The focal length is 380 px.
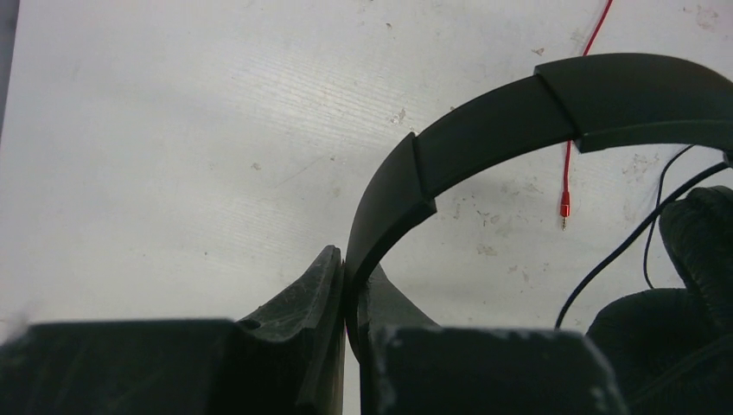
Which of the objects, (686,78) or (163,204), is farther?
(163,204)

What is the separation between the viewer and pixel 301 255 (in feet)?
1.21

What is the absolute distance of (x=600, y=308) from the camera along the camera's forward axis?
38.8 centimetres

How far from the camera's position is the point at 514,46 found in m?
0.34

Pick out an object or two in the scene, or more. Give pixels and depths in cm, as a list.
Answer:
- plug (564,210): 36.6 cm

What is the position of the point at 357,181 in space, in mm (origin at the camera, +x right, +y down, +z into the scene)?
(-7, -29, 357)

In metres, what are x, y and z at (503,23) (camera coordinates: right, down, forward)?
(0.127, -0.172, 0.339)

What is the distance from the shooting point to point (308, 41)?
1.097 ft

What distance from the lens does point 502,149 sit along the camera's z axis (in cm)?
7.0

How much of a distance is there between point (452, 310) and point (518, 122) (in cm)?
33.8

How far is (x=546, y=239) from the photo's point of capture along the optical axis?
14.72 inches

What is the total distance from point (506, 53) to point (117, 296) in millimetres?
442

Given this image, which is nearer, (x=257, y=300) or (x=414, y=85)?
(x=414, y=85)

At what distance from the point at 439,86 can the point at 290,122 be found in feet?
0.46

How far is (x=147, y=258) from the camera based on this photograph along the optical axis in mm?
362

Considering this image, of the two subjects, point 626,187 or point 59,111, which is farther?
point 626,187

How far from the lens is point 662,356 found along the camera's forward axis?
14.3cm

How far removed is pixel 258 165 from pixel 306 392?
313 millimetres
